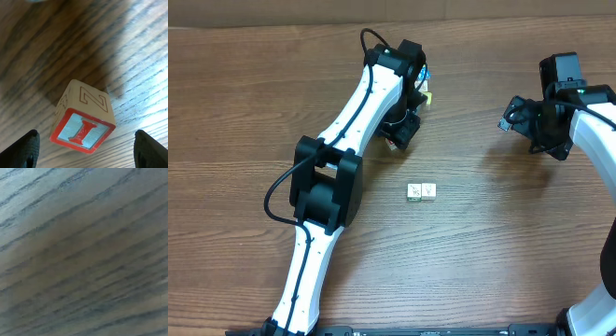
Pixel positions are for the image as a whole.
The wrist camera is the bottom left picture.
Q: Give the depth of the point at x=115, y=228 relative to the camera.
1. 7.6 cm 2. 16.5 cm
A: 2. 16.5 cm
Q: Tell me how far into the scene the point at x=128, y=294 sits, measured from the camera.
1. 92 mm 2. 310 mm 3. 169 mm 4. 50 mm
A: 3. 169 mm
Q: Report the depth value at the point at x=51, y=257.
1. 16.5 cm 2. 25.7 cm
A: 1. 16.5 cm
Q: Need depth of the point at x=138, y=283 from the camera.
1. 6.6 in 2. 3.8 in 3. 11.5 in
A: 1. 6.6 in
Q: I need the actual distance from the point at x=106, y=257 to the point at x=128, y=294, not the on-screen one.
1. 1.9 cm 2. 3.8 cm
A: 1. 1.9 cm
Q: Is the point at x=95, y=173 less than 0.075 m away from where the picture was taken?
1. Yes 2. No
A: 2. No
